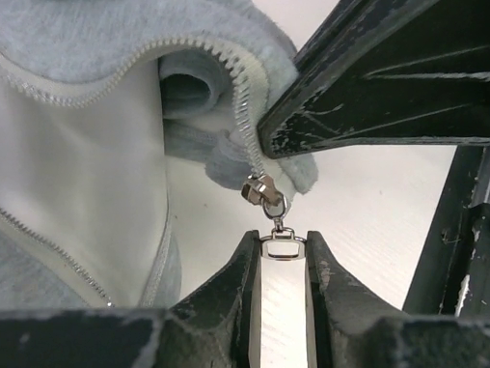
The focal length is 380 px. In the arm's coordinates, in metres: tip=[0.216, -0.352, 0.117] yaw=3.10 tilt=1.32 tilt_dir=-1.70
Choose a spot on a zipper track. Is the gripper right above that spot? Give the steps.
Zipper track: at (11, 220)
Going straight down, the gripper lands at: (284, 239)
Error right in the picture ≈ -0.122 m
Error up in the picture ≈ 0.023 m
Picture right, in the arm's axes = (cos(yaw), sin(yaw)) = (cos(3.10), sin(3.10)) = (-0.999, 0.042)
Picture up, in the arm's axes = (-sin(yaw), cos(yaw)) = (-0.042, -0.999)
Move = error right * picture right + error up * picture up = -0.122 * (-0.999, 0.042) + 0.023 * (-0.042, -0.999) = (0.121, -0.028) m
Goal = tip + move = (0.216, -0.352) + (0.121, -0.028) = (0.337, -0.380) m
Distance to move = sqrt(0.121^2 + (-0.028)^2) = 0.124 m
Lined up (within 0.02 m)? 0.124 >= 0.02, so no
